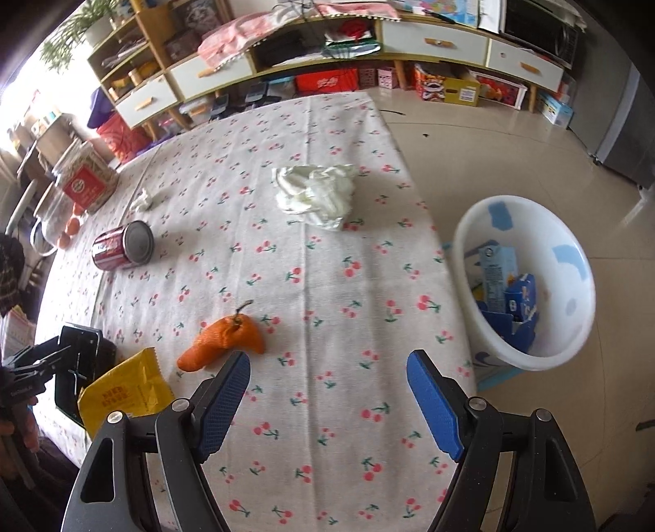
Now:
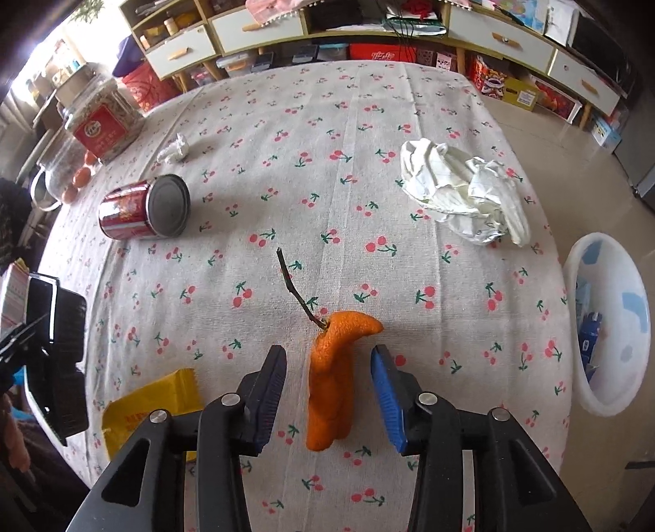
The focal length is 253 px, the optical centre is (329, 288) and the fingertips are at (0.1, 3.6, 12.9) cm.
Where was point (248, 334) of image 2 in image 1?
[187, 317]
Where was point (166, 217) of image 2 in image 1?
[137, 250]
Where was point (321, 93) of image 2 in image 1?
[241, 141]
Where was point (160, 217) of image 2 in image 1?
[133, 250]
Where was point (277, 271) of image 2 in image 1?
[204, 275]
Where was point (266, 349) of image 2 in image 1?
[197, 325]
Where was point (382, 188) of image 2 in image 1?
[271, 207]
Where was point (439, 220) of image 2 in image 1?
[301, 220]
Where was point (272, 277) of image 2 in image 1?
[201, 279]
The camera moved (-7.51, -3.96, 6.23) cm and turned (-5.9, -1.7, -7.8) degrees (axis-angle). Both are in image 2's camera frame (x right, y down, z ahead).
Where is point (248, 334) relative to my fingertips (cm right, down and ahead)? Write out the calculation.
Match in image 1: (187, 317)
Lens distortion: significant, but it mostly cancels in the depth
Corrected for the turn = (187, 317) rotated by (5.9, 1.7, 7.8) degrees = (196, 272)
Shift in y = 272 - 334 = -62 px
Pixels from centre = 272 - 288 = -16 px
Depth = (focal length × move down - pixels from centre × move ahead) / shift = (253 × (-3.96) - (-16) × 6.23) / (-62) = (-1001.88 - (-99.68)) / (-62) = -902.2 / (-62) = 14.6 cm
Right of the camera ≈ -4.9 cm
Down from the camera ≈ 2.8 cm
From the fingertips = (right, down, depth) - fingertips = (-4.9, 2.8, 14.6) - (0.1, 3.6, 12.9) = (-5.0, -0.8, 1.7) cm
If I closed now, would that point be between the fingertips? no
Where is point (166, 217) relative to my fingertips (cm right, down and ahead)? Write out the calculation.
Match in image 1: (137, 250)
Lens distortion: too large to triangulate
Depth ≈ 16.0 cm
Right of the camera ≈ -12.6 cm
Down from the camera ≈ -5.5 cm
From the fingertips = (right, down, depth) - fingertips = (-12.6, -5.5, 16.0) - (0.1, 3.6, 12.9) = (-12.7, -9.1, 3.1) cm
If I closed now, would that point be between the fingertips? no
